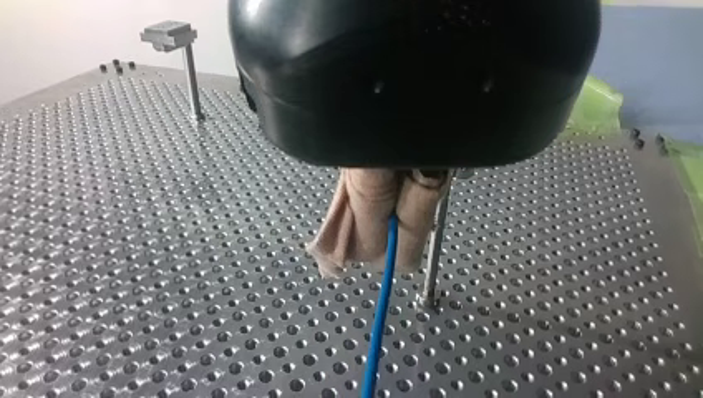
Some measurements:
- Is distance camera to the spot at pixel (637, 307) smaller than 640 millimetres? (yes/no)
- yes
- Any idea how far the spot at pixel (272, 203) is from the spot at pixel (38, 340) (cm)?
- About 21.6 centimetres.
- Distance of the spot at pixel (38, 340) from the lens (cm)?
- Roughly 32.2 centimetres.
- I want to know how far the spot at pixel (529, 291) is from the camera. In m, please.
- I'd say 0.377 metres.
